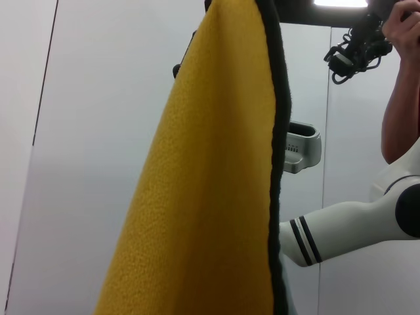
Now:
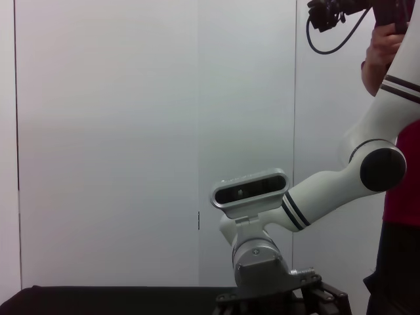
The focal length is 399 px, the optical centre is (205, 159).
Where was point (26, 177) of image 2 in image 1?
[29, 219]
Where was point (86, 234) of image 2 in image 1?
[83, 295]
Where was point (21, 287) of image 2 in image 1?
out of view
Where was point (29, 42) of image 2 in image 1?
[61, 80]
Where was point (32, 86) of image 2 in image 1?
[55, 123]
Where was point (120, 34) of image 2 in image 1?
[155, 81]
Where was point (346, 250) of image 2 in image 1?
out of view
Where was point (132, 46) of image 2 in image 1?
[165, 95]
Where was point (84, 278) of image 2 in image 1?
out of view
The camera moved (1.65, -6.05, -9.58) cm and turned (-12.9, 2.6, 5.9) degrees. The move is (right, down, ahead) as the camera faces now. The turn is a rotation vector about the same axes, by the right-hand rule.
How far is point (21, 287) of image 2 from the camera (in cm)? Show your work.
Match in image 1: out of view, so can't triangulate
Depth ≈ 86.9 cm
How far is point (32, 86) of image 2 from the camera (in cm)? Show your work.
Match in image 1: (55, 123)
Lens distortion: small
Corrected for the turn = (55, 123) rotated by (12.9, -2.6, -5.9) degrees = (19, 45)
Shift in y = 45 − 86 = -41 px
Pixels from centre = 45 − 159 = -114 px
Depth = (focal length × move down − pixels from centre × move ahead) / shift = (399 × (-6.05) − (-114) × (-9.58)) / (-41) = (-2413.95 − 1092.12) / (-41) = -3506.07 / (-41) = 85.5 cm
